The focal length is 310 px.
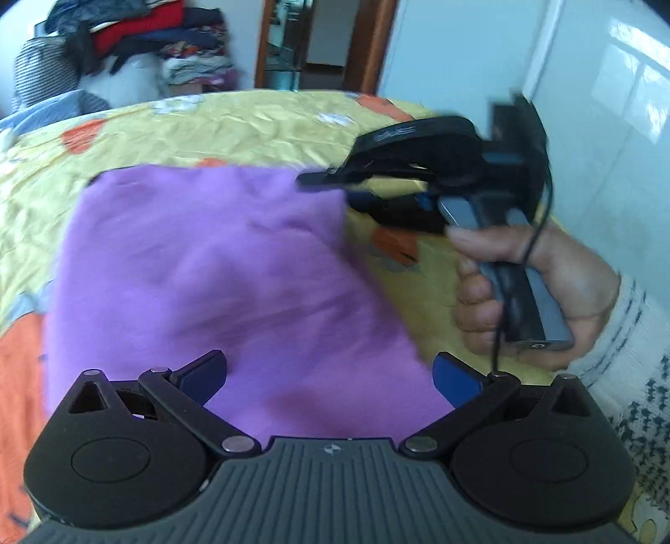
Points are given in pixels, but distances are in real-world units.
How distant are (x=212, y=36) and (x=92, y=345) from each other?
2.016 m

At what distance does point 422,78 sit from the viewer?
98.5 centimetres

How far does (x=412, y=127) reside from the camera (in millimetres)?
181

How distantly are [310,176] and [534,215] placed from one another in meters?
0.173

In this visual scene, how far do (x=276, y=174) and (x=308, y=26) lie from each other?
3909mm

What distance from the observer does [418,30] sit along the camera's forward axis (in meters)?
0.906

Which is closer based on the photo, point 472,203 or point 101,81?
point 472,203

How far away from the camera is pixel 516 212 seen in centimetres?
18.8

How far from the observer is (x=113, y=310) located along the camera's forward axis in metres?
0.174

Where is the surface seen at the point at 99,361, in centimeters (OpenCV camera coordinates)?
(-14.4, 5.0, 15.1)

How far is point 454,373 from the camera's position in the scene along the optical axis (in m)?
0.114

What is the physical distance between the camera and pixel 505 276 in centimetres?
16.9

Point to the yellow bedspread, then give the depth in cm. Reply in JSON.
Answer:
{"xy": [235, 126], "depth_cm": 41.2}

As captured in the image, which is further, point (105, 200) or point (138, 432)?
point (105, 200)

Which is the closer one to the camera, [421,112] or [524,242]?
[524,242]

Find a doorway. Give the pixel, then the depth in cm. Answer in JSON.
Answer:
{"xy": [310, 42], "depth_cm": 303.5}

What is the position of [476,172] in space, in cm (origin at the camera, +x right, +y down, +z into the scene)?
(10.0, -7.4, 18.9)

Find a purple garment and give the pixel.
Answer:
[218,276]

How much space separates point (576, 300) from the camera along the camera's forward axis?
0.470 ft

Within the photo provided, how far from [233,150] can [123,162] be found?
0.151 metres
